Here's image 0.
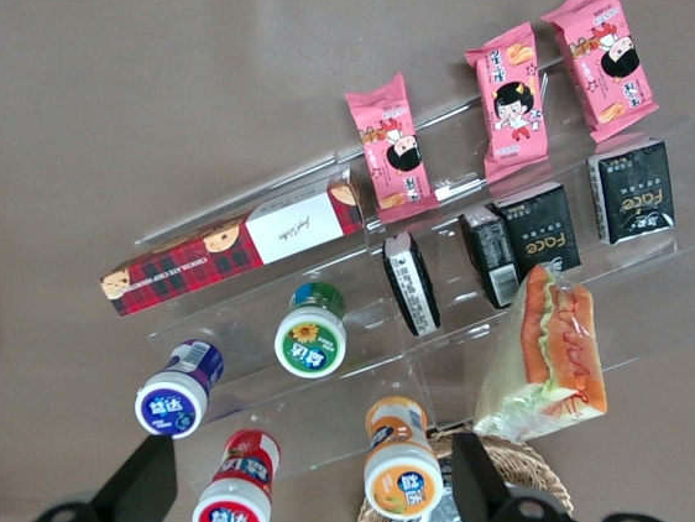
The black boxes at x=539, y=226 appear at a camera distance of 38.3 cm.
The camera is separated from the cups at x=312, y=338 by 36.1 cm.
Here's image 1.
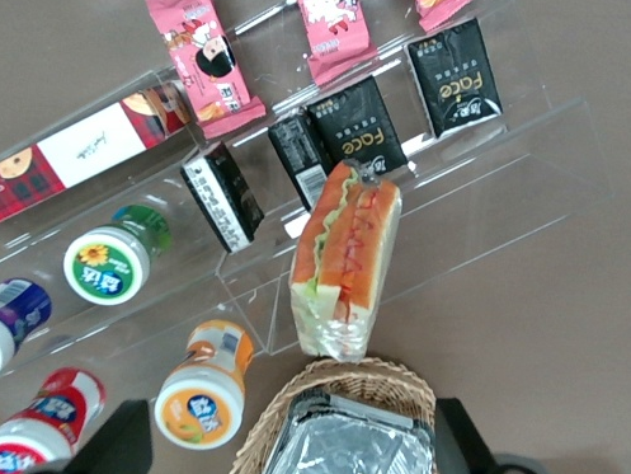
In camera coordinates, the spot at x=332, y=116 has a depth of 35.7 cm.
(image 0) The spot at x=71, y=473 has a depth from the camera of 60.9 cm.
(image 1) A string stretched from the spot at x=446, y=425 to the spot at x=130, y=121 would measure 33.0 cm.
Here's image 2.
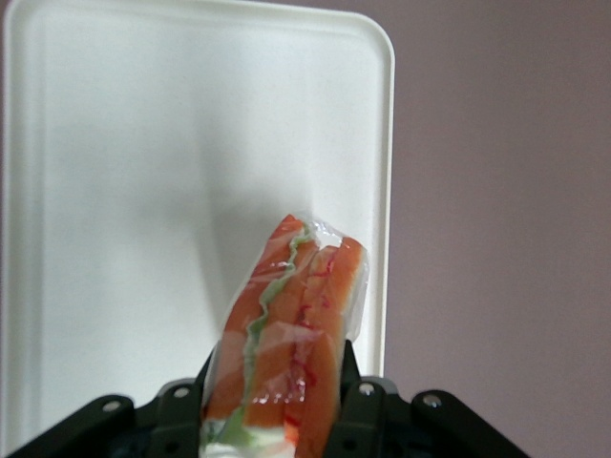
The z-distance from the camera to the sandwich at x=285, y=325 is 14.0 cm.
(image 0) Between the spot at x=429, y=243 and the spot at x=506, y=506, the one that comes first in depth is the spot at x=506, y=506.
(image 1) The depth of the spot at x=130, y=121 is 36.9 cm.
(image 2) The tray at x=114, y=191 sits 26.2 cm from the camera.
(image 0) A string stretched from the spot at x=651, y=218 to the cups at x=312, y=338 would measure 28.7 cm.
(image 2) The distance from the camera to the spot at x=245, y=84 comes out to 27.4 cm.
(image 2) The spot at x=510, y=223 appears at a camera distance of 30.9 cm.
